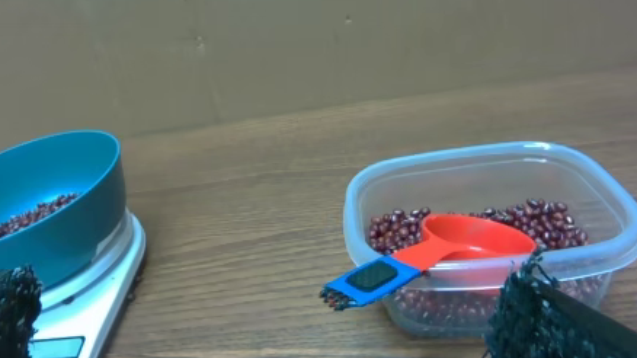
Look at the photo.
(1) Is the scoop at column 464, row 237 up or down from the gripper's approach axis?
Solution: Down
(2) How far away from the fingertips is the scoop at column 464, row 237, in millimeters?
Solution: Roughly 223 millimeters
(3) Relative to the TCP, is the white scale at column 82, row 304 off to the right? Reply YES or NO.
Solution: NO
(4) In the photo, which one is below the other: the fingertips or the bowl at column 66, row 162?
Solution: The fingertips
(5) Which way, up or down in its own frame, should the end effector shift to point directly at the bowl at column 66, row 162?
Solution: Down
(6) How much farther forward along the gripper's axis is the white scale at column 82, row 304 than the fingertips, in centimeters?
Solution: Roughly 18.7 centimeters
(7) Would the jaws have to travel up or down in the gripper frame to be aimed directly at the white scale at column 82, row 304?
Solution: Down
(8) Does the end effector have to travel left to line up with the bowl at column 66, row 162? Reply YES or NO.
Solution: YES
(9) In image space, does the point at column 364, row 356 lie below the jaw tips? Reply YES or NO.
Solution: YES
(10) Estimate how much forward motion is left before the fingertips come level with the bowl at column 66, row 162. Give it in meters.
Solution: Roughly 0.316 meters
